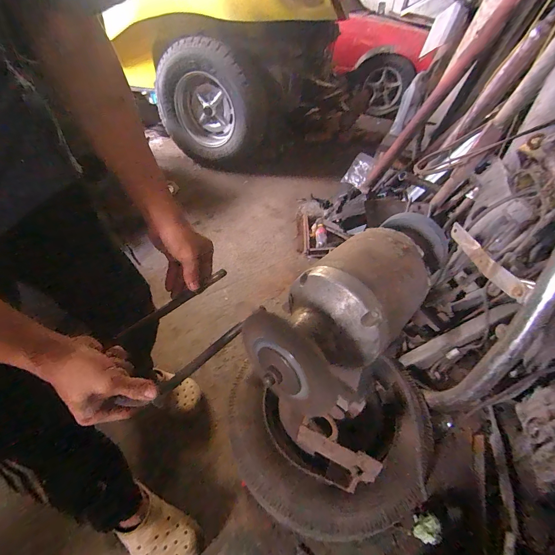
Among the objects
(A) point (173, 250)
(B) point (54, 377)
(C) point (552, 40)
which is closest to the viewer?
(B) point (54, 377)

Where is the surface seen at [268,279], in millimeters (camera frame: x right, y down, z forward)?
(-39, 7, 1347)

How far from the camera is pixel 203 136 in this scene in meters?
2.191

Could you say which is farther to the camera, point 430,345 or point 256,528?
point 430,345

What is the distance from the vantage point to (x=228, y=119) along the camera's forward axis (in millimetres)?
2035

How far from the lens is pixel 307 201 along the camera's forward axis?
6.131ft

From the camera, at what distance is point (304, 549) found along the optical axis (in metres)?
0.664

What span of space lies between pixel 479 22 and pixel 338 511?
1.995 meters

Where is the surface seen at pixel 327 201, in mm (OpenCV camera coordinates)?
(313, -472, 1856)

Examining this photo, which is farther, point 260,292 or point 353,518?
point 260,292

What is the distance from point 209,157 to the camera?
2251 millimetres

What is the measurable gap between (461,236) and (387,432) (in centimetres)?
53.2

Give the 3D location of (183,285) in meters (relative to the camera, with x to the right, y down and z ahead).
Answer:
(-0.133, 0.011, 0.423)

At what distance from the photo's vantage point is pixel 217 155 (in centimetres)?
221.4

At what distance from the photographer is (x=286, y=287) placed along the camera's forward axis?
1.300m

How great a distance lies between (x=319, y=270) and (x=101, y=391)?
11.40 inches

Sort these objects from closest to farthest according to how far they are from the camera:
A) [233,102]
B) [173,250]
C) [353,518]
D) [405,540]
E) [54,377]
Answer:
[54,377] < [173,250] < [353,518] < [405,540] < [233,102]

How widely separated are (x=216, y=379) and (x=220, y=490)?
0.302m

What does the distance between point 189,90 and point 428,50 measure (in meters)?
1.649

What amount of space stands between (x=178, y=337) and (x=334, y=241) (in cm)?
86.4

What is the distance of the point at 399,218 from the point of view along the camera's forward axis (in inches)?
22.25

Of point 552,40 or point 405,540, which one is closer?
point 405,540

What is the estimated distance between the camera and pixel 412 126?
1629 mm
